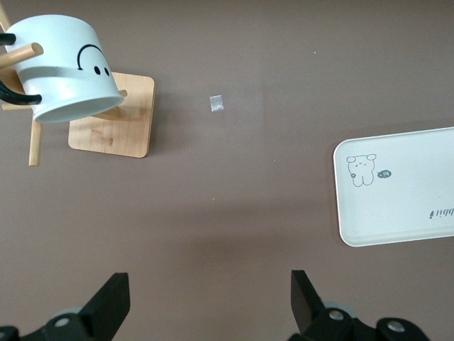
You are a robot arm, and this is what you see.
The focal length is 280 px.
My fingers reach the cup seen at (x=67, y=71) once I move 15.2 cm left, 15.4 cm up and 12.3 cm forward.
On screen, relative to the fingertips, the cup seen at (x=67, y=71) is higher.
